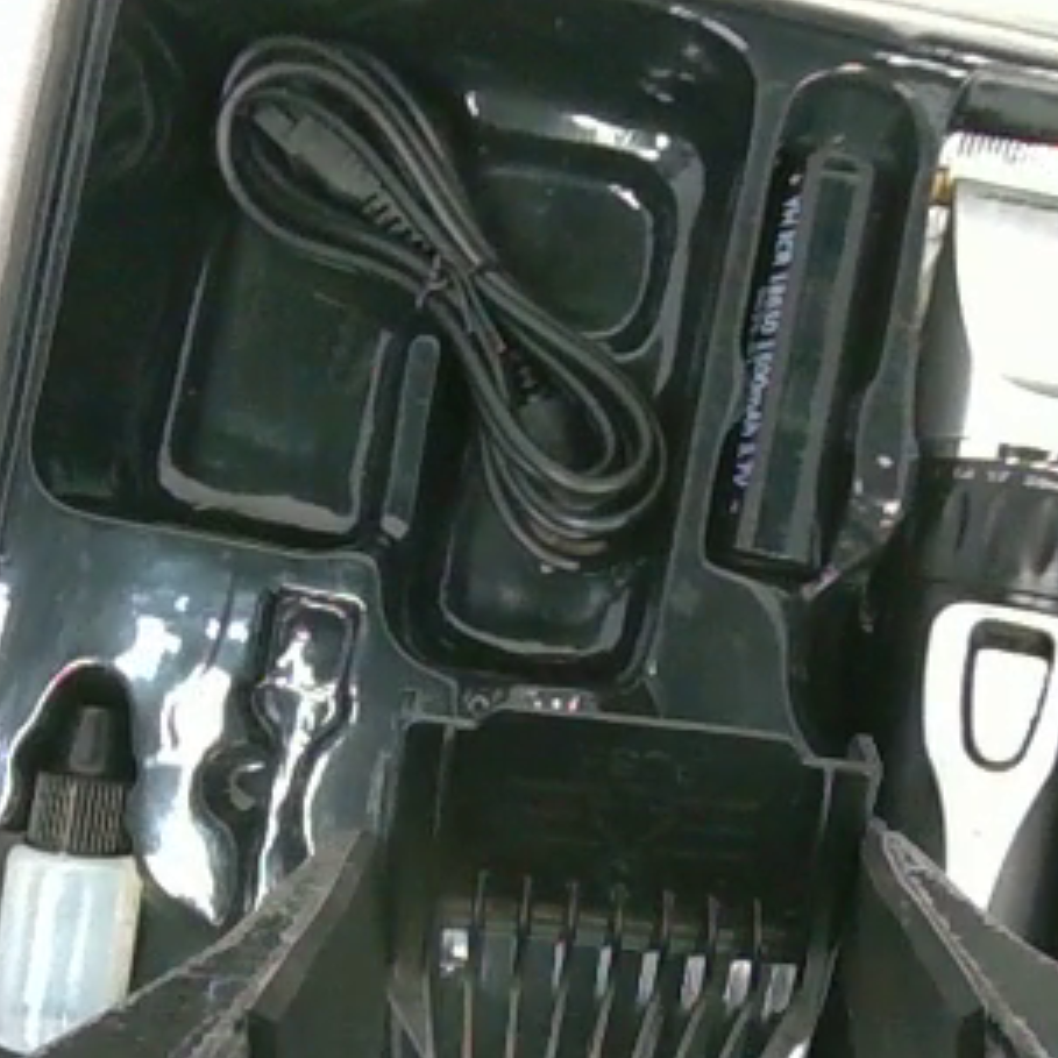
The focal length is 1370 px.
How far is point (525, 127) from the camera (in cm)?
24.1
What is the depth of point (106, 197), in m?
0.214
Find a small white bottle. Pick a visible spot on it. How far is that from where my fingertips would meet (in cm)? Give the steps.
Where the fingertips would meet: at (626, 866), depth ≈ 14.9 cm
Small white bottle: at (64, 951), depth ≈ 20.9 cm
Forward = object depth − fingertip depth = 20.9 − 14.9 = 6.0 cm
Right of the fingertips ≈ -8.7 cm
Down from the fingertips ≈ 2.2 cm
Distance = √(forward² + right² + down²) = √(6.0² + (-8.7)² + 2.2²) = 10.8 cm
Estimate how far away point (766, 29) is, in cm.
21.2
